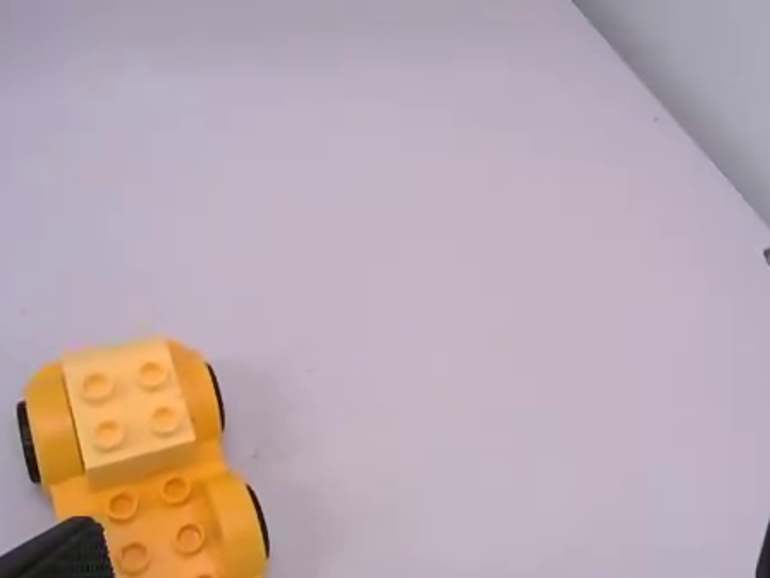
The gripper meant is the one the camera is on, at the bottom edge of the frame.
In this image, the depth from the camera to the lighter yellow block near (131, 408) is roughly 20.4cm.
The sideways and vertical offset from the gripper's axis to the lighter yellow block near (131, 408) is 9.1cm to the left and 4.5cm down.
